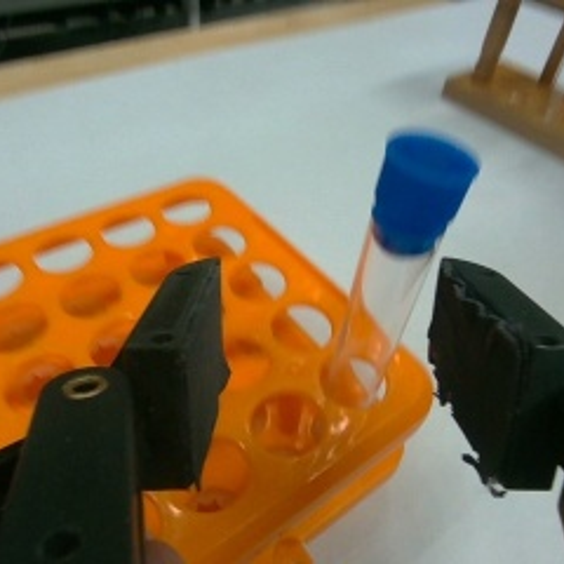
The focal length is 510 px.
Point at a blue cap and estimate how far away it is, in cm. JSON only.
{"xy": [428, 170], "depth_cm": 8.6}
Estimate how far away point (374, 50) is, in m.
0.427
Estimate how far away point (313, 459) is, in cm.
12.1
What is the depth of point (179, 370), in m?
0.073
